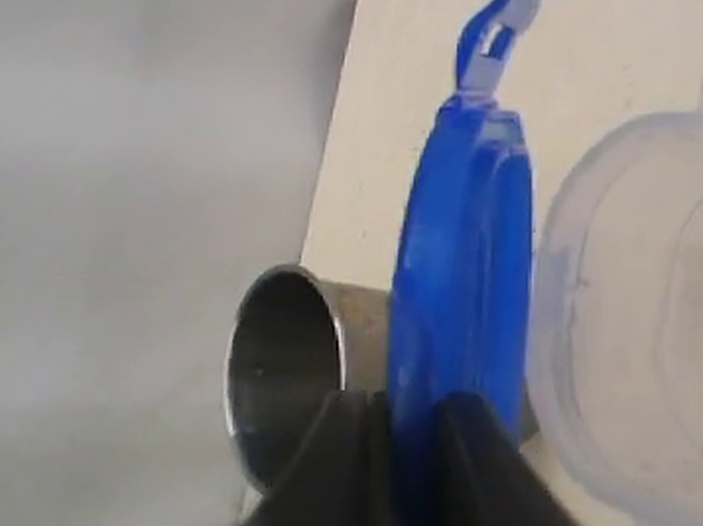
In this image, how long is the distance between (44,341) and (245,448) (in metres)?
0.195

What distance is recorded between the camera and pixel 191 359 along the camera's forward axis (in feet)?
1.936

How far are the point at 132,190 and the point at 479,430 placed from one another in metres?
0.456

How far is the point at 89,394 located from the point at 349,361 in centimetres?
27.2

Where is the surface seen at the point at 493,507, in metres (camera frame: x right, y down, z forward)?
(0.013, 0.023, 0.090)

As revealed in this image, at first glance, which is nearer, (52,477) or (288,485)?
(288,485)

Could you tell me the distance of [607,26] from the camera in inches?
16.12

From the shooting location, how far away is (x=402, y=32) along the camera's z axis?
21.11 inches

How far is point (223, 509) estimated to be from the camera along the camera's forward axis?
0.633m

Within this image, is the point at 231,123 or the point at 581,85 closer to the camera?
the point at 581,85

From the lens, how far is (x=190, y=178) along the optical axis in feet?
1.827

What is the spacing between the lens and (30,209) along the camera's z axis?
1.701ft

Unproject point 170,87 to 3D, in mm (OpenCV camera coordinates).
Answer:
(-98, -96, 536)

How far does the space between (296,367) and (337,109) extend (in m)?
0.224

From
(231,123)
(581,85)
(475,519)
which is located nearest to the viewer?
(475,519)

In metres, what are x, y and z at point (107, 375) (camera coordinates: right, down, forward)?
(-0.138, 0.064, 0.565)

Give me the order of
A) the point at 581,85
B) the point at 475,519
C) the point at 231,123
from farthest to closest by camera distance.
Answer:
the point at 231,123 > the point at 581,85 > the point at 475,519

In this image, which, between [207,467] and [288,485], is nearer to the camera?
[288,485]

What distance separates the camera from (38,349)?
1.773 feet

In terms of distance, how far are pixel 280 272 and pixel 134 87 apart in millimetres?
200

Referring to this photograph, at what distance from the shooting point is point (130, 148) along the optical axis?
0.536m

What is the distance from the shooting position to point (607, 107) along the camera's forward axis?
0.406 metres

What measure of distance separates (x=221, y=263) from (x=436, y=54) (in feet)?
0.588
